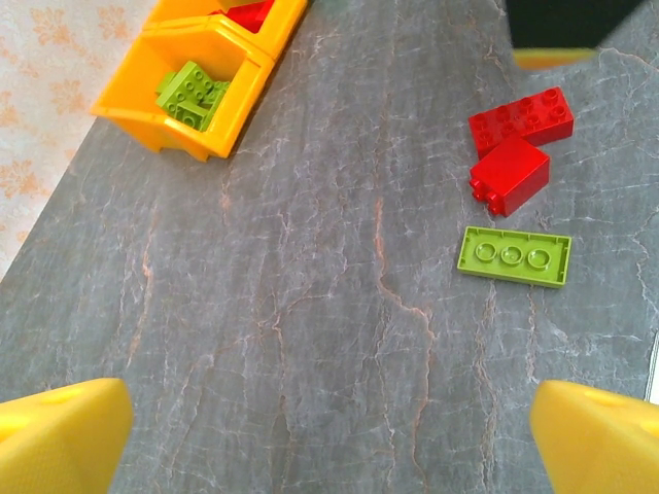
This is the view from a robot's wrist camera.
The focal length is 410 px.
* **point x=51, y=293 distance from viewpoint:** 491 mm
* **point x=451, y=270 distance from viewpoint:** 286 mm
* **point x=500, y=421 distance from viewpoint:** 239 mm
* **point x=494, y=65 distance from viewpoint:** 336 mm
